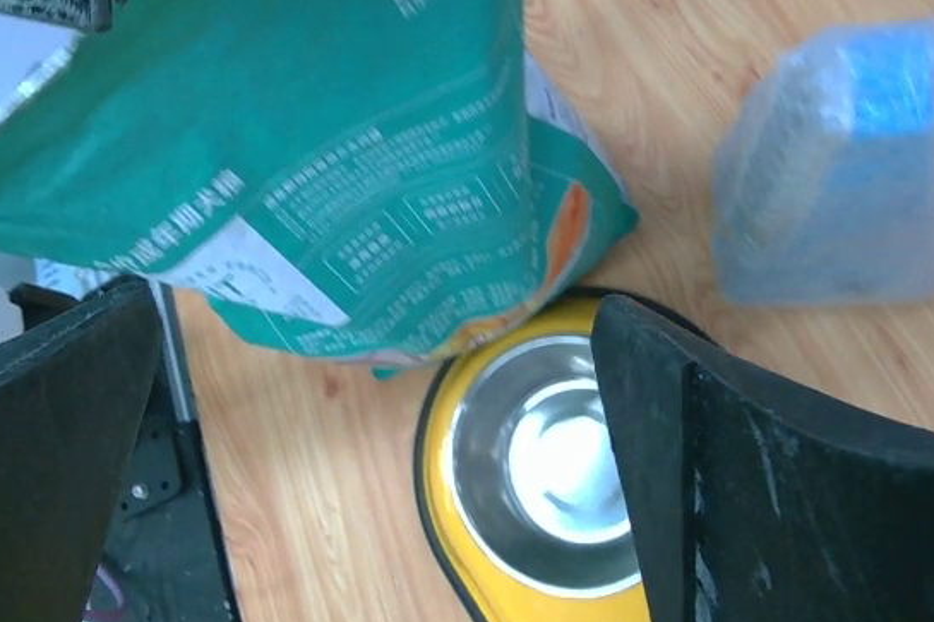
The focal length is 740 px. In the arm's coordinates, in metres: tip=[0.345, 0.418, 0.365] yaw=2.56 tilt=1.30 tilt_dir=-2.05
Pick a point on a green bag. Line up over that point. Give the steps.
Green bag: at (305, 149)
Spot straight below the gripper: (612, 453)
Offset right in the picture ~ -0.050 m
Offset up in the picture ~ 0.072 m
Picture right, in the arm's axes = (cos(yaw), sin(yaw)) = (cos(2.56), sin(2.56)) = (-0.836, 0.549)
Picture up, in the arm's axes = (-sin(yaw), cos(yaw)) = (-0.549, -0.836)
Move = offset right * picture right + offset up * picture up = -0.050 * (-0.836, 0.549) + 0.072 * (-0.549, -0.836) = (0.002, -0.088) m
Goal = tip + move = (0.345, 0.418) + (0.002, -0.088) = (0.347, 0.330) m
Length of the move = sqrt(0.002**2 + (-0.088)**2) = 0.088 m
Lined up already (within 0.02 m)? 0.088 >= 0.02, so no
